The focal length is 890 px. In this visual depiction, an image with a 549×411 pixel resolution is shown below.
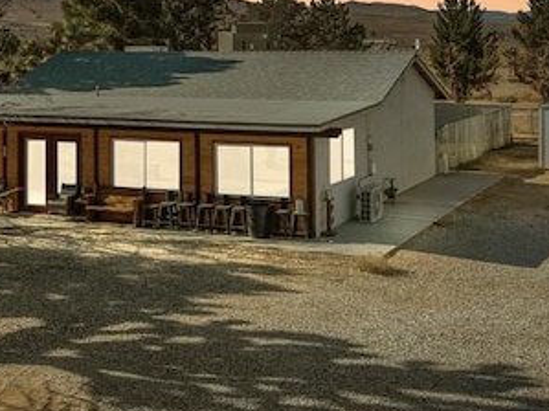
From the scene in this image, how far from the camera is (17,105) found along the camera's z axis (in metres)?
25.5

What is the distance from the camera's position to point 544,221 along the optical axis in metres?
24.9

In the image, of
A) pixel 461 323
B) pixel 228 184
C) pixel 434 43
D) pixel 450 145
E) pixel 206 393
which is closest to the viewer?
pixel 206 393

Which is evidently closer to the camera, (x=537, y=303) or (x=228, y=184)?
(x=537, y=303)

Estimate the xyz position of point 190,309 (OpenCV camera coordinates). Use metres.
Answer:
(-1.52, 1.84, 16.00)

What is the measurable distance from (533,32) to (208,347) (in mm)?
49113

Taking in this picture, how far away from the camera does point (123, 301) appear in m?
16.3

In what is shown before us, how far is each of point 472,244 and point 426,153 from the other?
10.7 metres

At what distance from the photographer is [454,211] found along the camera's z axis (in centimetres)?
2603

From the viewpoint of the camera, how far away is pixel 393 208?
26.5 metres

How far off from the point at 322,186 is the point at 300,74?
6852 mm

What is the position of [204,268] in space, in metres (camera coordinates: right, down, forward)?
(-1.49, 1.34, 19.05)

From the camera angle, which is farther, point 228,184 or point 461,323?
point 228,184

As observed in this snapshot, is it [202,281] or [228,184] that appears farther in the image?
[228,184]

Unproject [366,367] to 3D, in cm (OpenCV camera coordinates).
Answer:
(127, 229, 1323)

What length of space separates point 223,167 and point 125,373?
10.8 meters

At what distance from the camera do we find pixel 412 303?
660 inches

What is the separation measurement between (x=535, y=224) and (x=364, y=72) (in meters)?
7.13

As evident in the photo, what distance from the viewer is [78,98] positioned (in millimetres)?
27466

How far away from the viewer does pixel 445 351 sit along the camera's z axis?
14078mm

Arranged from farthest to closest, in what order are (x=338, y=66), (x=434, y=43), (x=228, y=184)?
(x=434, y=43)
(x=338, y=66)
(x=228, y=184)

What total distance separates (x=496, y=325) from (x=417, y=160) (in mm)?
15913

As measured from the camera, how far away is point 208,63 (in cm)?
3058
